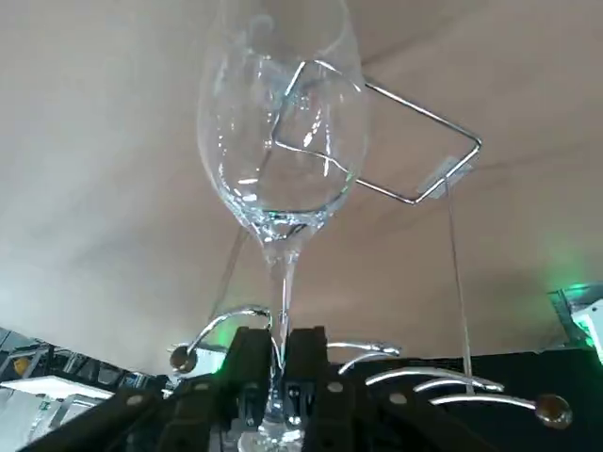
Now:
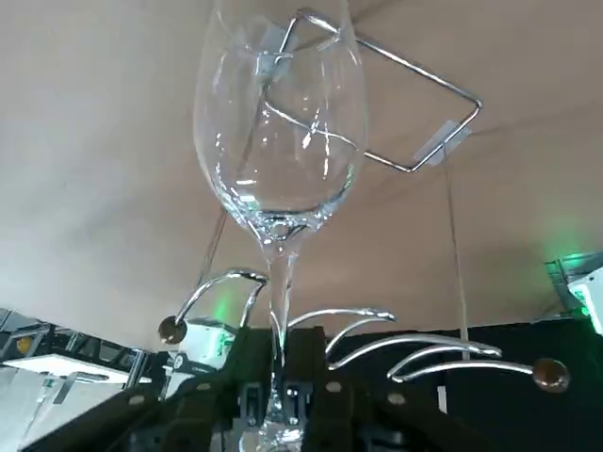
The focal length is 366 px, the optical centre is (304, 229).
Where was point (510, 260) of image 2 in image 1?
[512, 289]
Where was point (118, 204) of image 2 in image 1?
[127, 230]
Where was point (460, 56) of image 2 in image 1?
[460, 99]
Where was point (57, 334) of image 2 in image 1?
[55, 355]
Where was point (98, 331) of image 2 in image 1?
[97, 353]
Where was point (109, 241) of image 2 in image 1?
[116, 265]
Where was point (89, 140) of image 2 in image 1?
[104, 169]
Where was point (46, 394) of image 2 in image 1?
[42, 417]
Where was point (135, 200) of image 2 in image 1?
[144, 225]
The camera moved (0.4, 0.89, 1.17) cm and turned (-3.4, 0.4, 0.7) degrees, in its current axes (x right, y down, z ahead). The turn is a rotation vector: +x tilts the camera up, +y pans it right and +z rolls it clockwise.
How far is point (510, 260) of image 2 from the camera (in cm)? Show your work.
Match in image 1: (512, 289)
Lens distortion: small
With the camera's turn undone = (512, 289) rotated by (3.4, -0.4, -0.7) degrees = (508, 264)
Shift in y = 264 - 260 = 4 px, too small to triangulate
Depth ~ 57.7 cm
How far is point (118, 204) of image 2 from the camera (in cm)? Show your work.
Match in image 1: (127, 230)
Lens distortion: small
With the camera's turn undone = (127, 230) rotated by (3.4, -0.4, -0.7) degrees = (123, 210)
Shift in y = 210 - 204 = 6 px, too small to triangulate
Depth ~ 59.4 cm
